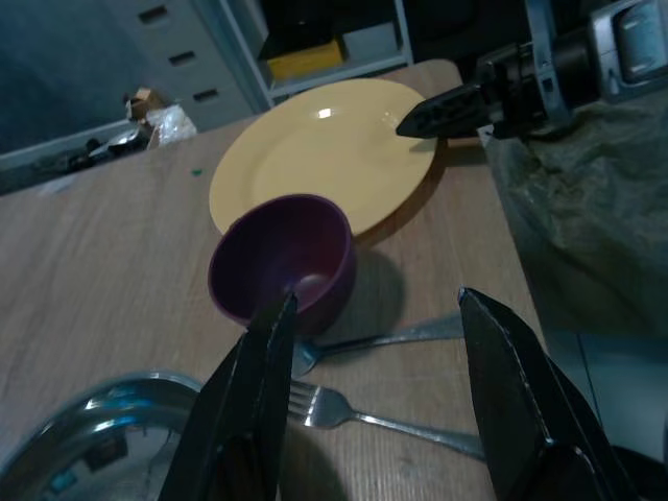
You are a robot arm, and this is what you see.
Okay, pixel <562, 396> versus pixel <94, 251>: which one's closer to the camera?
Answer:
Should be pixel <562, 396>.
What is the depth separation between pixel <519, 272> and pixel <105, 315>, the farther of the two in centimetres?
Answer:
Just about 11.0 cm.
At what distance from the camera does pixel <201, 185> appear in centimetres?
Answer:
It's about 46.2 cm away.
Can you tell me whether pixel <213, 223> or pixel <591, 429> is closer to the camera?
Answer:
Pixel <591, 429> is in front.
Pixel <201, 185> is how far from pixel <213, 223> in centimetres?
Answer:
6.9 cm
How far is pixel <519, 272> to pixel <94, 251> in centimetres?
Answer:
About 41.9 cm.
